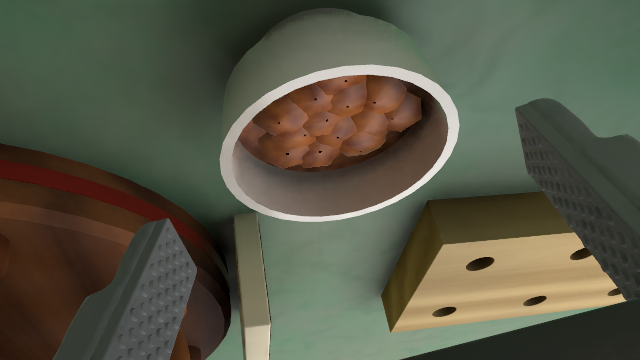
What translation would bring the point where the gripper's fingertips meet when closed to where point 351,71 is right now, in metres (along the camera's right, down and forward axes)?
(0.002, -0.033, -0.006)

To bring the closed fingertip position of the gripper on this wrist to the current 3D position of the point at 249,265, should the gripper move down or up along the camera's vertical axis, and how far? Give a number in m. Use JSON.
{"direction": "down", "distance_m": 0.036}

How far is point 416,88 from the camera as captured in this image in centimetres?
18.6

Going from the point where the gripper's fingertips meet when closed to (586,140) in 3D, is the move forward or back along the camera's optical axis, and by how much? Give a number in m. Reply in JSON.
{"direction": "back", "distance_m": 0.038}

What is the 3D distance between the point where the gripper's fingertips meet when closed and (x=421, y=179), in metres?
0.05

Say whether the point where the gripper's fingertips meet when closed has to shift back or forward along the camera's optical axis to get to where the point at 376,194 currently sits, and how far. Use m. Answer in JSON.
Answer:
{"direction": "forward", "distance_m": 0.053}

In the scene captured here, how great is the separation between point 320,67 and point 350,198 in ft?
0.24

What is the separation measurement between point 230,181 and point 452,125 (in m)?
0.07

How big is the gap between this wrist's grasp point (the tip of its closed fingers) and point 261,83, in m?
0.04

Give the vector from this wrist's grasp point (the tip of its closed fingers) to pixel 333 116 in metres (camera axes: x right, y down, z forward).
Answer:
(-0.002, -0.025, 0.030)

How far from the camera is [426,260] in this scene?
299 mm

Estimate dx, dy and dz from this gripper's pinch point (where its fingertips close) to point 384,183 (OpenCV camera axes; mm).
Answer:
(18, -3, 54)

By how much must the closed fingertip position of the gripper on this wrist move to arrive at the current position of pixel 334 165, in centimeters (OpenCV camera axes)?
(-0.1, -1.0, 6.1)

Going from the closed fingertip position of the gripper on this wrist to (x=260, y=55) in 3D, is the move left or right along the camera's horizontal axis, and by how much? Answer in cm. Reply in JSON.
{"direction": "left", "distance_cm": 2.4}

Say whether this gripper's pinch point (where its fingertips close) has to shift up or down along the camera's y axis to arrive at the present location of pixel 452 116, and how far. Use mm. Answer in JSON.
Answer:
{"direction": "up", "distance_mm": 24}

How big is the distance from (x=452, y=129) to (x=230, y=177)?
0.240 ft

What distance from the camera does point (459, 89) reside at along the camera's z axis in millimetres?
226

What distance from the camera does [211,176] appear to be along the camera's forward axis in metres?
0.24

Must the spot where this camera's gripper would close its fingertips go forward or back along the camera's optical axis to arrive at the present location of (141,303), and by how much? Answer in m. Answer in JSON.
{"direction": "back", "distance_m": 0.026}

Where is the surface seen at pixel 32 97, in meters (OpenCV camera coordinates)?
(-0.101, -0.029, 0.191)
